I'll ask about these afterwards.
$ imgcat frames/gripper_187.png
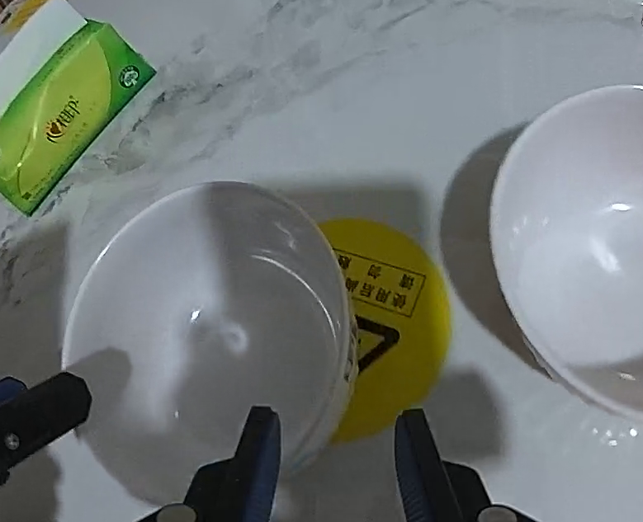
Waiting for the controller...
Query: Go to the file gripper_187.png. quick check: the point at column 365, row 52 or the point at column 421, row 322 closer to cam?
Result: point at column 421, row 322
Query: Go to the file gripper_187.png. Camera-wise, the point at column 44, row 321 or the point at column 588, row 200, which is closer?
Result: point at column 588, row 200
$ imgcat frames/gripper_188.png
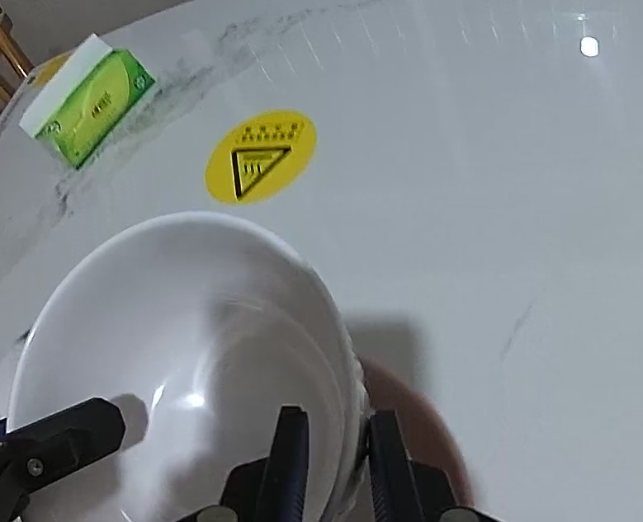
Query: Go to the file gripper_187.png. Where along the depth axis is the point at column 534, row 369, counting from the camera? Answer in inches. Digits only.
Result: 7.1
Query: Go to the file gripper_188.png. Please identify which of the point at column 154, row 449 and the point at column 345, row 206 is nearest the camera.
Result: point at column 154, row 449
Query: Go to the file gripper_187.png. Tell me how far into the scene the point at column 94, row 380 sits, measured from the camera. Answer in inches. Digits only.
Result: 7.1
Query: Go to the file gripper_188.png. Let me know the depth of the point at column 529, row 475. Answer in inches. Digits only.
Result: 8.5
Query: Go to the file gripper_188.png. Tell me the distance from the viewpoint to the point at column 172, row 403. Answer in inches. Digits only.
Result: 6.9
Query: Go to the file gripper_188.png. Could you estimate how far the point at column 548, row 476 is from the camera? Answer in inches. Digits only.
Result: 8.3
